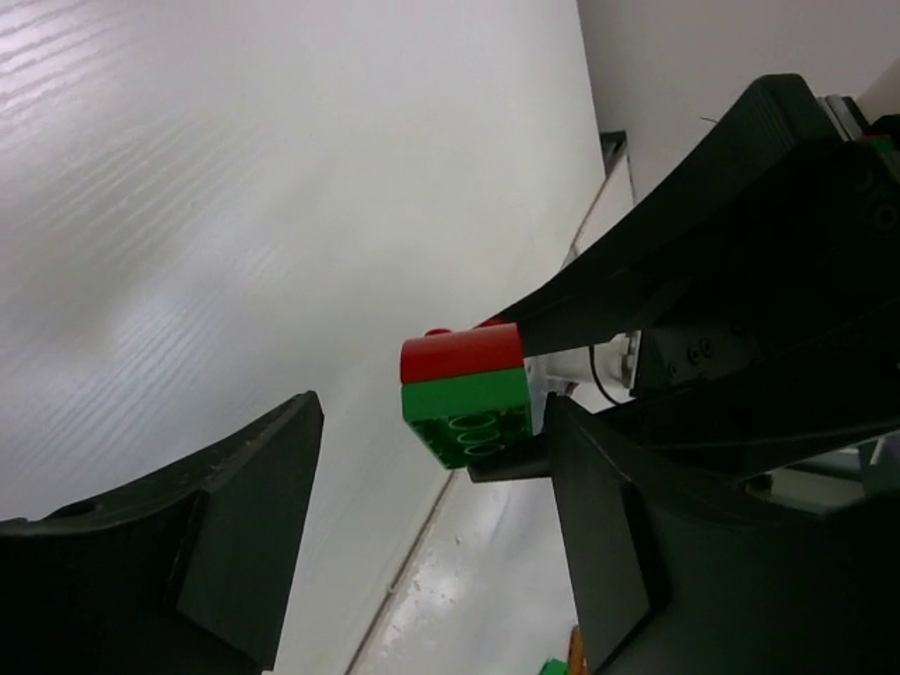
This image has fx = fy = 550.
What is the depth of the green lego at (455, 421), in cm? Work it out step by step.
Physical size ≈ 3.0 cm
Endpoints: (414, 428), (529, 411)
Size in pixels = √((529 - 414)² + (428 - 411)²) = 116 px
Distance from the camera = focal length · physical size / size in pixels = 550 · 3.0 / 116 = 14.2 cm
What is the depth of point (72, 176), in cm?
18.8
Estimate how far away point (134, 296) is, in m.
0.209
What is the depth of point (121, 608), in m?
0.062
